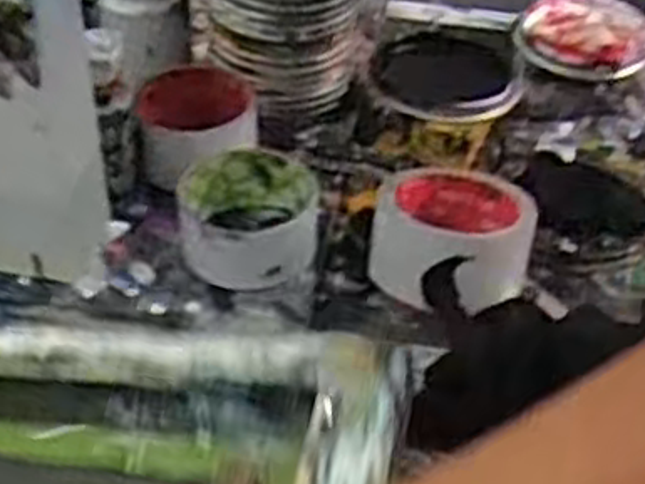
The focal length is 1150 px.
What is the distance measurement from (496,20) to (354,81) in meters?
0.195

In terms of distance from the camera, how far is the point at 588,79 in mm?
888

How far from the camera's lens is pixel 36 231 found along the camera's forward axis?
66.8 cm

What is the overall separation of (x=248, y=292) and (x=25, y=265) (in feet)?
0.442

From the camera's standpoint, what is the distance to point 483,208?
721 millimetres

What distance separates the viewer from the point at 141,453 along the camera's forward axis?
0.523m

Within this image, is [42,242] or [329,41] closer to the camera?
[42,242]

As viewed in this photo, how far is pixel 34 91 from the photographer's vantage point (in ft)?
1.941

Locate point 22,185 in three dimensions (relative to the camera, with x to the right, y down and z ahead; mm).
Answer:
(-168, -32, 643)

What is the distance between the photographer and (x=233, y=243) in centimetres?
67.1

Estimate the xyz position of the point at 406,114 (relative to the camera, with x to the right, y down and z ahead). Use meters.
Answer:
(0.055, -0.084, 0.769)

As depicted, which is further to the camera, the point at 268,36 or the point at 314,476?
the point at 268,36

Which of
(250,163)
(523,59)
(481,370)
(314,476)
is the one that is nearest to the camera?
(314,476)

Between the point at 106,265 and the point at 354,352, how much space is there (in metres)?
0.248

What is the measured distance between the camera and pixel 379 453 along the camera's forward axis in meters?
0.449

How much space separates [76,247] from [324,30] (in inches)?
8.59

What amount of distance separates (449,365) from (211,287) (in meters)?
0.152

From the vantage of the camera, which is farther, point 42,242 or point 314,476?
point 42,242

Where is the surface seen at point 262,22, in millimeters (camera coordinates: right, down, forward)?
(-39, -142, 753)

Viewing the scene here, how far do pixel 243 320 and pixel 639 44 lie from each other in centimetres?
42.6

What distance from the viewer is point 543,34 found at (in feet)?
2.999

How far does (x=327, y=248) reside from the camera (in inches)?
28.35

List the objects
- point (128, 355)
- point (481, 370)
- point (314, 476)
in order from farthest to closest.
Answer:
point (481, 370) > point (128, 355) > point (314, 476)
